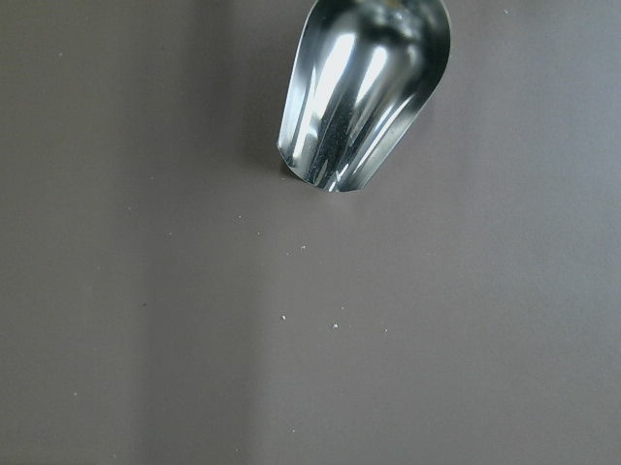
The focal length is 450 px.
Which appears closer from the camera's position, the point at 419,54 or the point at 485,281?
the point at 419,54

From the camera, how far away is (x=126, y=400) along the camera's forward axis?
0.345 meters

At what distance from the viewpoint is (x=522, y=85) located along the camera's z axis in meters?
0.331

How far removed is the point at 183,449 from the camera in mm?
345

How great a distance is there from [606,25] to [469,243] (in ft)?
0.622

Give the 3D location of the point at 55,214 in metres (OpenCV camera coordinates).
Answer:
(-0.195, -0.013, 0.341)

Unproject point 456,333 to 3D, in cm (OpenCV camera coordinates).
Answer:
(10.9, 7.8, 33.8)

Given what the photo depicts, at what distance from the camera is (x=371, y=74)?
0.311m

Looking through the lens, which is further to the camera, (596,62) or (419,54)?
(596,62)

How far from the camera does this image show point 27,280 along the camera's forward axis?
0.343 meters

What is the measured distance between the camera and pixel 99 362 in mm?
345

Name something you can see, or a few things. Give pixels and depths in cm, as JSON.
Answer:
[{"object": "metal scoop", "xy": [363, 88], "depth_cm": 31.4}]

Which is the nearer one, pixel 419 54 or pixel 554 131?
pixel 419 54

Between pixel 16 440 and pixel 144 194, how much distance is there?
0.715ft

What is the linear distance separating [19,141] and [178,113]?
0.123 m

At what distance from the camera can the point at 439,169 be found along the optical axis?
1.097 ft

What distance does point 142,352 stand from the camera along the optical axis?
0.344 metres

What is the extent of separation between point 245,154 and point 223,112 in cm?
3.5
